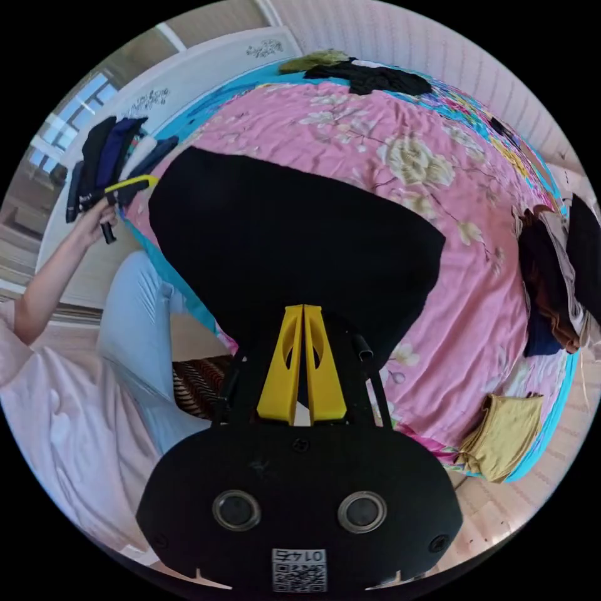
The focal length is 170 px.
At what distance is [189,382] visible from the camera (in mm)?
334

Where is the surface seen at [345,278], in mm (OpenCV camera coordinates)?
(53, -34, 207)

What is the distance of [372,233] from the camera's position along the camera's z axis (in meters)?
0.204

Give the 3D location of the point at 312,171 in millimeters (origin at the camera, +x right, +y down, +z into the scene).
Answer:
(18, -226, 243)

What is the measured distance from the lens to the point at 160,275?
373 mm

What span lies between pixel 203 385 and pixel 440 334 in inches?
18.61

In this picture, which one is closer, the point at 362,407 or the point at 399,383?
the point at 362,407

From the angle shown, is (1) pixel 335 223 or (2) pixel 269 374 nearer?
(2) pixel 269 374

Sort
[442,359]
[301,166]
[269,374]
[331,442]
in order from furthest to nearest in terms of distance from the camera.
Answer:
1. [301,166]
2. [442,359]
3. [269,374]
4. [331,442]

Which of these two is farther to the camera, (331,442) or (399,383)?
(399,383)

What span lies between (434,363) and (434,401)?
0.053m

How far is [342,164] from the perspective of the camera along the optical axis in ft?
0.780

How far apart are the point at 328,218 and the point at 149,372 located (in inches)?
15.92

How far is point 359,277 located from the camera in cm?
20.4

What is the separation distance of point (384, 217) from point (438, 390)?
0.241m

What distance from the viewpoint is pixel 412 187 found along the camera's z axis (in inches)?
8.21

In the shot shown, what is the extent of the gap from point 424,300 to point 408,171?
234mm

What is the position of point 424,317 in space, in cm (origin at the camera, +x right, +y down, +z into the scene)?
(15.3, 1.4, 18.8)

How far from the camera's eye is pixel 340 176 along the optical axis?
233 mm

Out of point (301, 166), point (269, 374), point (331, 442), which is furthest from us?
point (301, 166)

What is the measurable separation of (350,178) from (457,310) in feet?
0.822

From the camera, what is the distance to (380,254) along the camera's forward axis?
201 millimetres

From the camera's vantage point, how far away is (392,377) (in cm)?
18.7
